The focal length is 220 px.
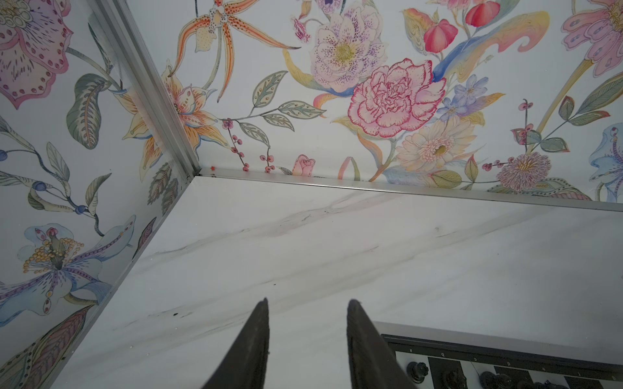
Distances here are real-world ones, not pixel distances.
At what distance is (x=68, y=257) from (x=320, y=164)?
0.44 metres

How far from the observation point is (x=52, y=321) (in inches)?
12.03

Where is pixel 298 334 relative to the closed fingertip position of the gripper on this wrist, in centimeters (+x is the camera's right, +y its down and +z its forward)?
(-1.2, 12.8, 19.4)

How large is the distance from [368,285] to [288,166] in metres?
0.29

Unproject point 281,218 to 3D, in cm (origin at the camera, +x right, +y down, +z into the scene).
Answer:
(-5.2, 5.3, 41.7)

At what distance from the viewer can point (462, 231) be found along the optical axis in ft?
1.27

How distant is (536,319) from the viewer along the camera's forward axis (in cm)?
29.4

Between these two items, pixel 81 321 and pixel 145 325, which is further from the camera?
pixel 81 321

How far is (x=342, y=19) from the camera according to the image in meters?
0.32

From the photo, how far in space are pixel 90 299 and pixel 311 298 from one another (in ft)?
1.17

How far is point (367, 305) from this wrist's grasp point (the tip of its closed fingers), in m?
0.25

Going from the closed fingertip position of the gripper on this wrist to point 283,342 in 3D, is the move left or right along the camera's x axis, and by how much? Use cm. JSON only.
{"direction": "left", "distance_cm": 3.1}

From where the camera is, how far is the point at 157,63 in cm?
39.4

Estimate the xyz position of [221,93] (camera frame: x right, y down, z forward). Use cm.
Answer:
(-16.6, -17.1, 41.8)

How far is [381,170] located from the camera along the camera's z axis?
0.48 m

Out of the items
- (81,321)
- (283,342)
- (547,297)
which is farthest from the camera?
(81,321)

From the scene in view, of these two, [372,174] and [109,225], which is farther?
[372,174]

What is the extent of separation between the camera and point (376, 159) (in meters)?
0.47

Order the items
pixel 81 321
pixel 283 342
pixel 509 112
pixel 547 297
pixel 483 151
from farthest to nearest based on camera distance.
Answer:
pixel 483 151 → pixel 509 112 → pixel 81 321 → pixel 547 297 → pixel 283 342

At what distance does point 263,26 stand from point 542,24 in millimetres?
395

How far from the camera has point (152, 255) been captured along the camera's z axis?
36.9 centimetres

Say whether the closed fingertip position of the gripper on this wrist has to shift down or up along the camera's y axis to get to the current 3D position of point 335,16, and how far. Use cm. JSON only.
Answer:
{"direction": "up", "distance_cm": 28.9}

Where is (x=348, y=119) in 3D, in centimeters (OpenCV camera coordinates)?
(7.9, -12.5, 42.3)

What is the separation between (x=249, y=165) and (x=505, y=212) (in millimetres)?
534

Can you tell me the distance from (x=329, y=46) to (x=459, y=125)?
0.899 feet

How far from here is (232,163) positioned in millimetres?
530

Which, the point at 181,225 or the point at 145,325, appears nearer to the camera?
the point at 145,325
